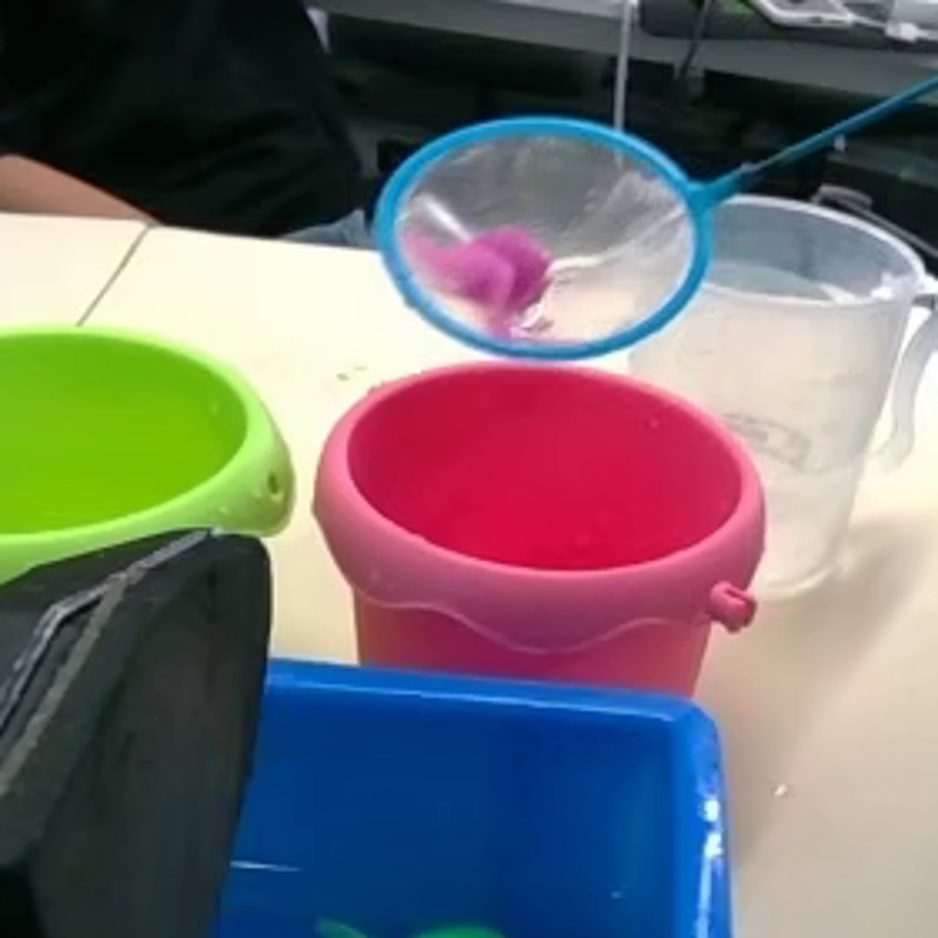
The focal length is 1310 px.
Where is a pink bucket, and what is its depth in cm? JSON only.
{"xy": [535, 522], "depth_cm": 37.8}
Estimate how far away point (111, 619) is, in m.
0.071
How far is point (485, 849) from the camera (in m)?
0.283
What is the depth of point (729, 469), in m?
0.338
